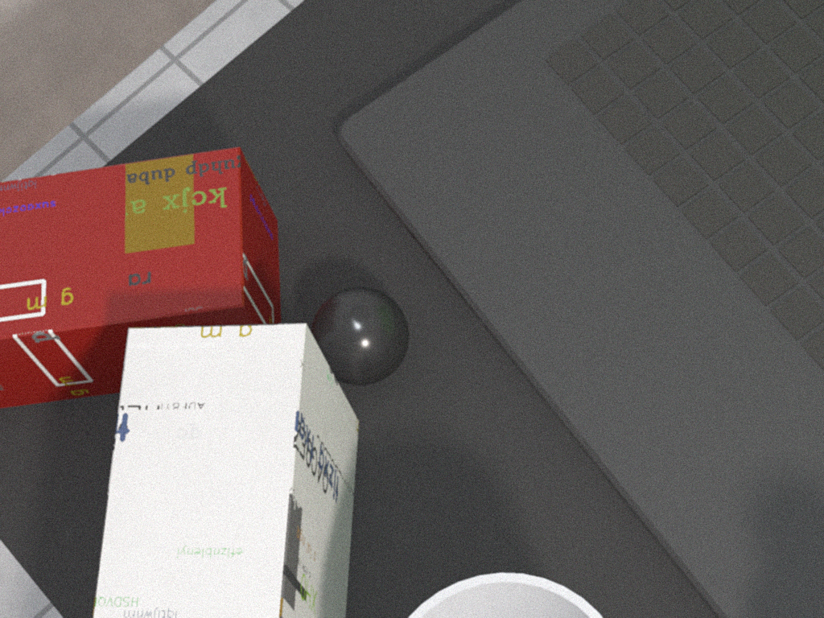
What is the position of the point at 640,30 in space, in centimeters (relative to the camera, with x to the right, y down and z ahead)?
(9.8, -11.9, 80.6)

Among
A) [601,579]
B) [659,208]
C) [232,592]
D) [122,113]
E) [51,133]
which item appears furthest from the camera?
[51,133]

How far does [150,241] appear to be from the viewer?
0.742 metres

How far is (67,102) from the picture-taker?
1215mm

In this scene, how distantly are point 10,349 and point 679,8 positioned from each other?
0.316 metres

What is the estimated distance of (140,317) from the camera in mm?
728

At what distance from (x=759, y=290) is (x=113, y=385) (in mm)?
267

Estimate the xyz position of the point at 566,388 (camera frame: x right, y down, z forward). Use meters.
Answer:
(0.061, 0.031, 0.743)

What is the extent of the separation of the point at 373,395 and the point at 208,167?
11.4 cm

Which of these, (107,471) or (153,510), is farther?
(107,471)

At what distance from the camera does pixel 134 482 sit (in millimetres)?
663

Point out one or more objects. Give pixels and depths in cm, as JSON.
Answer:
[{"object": "ball", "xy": [361, 335], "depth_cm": 74.0}]

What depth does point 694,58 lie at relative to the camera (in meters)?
0.795

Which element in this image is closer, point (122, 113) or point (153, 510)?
point (153, 510)

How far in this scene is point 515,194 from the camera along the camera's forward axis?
2.571 ft

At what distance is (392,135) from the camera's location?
2.645ft

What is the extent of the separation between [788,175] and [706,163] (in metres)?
0.034

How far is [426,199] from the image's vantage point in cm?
79.0
